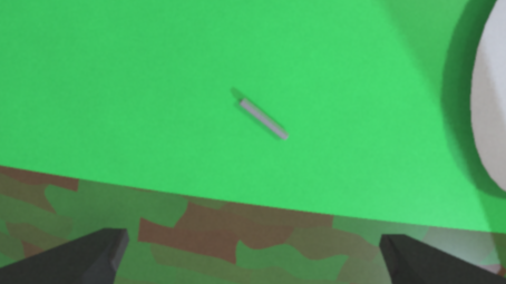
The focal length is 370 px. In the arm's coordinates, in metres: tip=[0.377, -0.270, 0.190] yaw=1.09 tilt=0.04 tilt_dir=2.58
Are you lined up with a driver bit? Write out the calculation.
Driver bit: at (263, 118)
Going straight down, the gripper lands at: (256, 104)
Offset right in the picture ≈ 0.006 m
Offset up in the picture ≈ -0.008 m
Picture right, in the arm's axes = (cos(yaw), sin(yaw)) = (cos(1.09), sin(1.09)) = (0.462, 0.887)
Picture up, in the arm's axes = (-sin(yaw), cos(yaw)) = (-0.887, 0.462)
Move = offset right × picture right + offset up × picture up = 0.006 × (0.462, 0.887) + (-0.008) × (-0.887, 0.462) = (0.010, 0.002) m
Goal = tip + move = (0.377, -0.270) + (0.010, 0.002) = (0.387, -0.268) m
Distance to move = √(0.010² + 0.002²) = 0.010 m
Lined up (within 0.02 m)? 0.010 < 0.02, so yes
